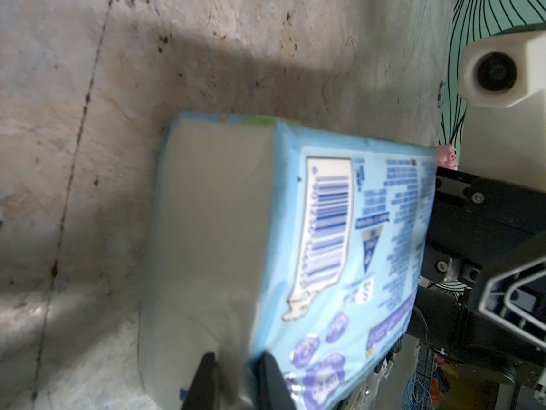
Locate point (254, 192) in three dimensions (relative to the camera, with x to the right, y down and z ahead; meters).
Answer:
(-0.005, -0.003, 0.085)

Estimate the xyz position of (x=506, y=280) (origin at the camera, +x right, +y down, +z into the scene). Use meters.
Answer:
(0.092, 0.028, 0.144)

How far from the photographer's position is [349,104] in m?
0.23

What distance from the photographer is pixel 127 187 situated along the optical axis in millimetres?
95

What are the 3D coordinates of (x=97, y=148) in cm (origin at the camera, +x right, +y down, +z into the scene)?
(-5.1, -1.5, 8.5)

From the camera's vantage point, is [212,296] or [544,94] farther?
[544,94]

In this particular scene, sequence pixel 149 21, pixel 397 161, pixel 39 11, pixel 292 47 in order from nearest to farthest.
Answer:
pixel 39 11 < pixel 149 21 < pixel 397 161 < pixel 292 47

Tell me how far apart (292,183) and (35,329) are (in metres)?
0.08

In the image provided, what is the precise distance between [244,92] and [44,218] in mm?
88

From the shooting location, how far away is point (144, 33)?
0.09 m

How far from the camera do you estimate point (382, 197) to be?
13.0 cm

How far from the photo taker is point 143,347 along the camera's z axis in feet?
0.36

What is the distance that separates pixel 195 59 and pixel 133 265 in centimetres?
7.0

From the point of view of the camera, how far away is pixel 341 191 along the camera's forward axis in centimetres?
10.5

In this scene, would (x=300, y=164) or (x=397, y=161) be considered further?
(x=397, y=161)

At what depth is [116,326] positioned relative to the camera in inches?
3.98

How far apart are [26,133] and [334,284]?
99mm

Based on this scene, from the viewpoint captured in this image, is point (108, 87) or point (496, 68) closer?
point (108, 87)

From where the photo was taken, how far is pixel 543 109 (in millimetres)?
177

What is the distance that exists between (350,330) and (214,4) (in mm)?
127

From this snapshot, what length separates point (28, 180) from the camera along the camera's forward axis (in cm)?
7.2

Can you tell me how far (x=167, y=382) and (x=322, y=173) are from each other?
0.257ft

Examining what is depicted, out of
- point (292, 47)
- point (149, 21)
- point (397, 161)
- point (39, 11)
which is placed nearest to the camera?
point (39, 11)
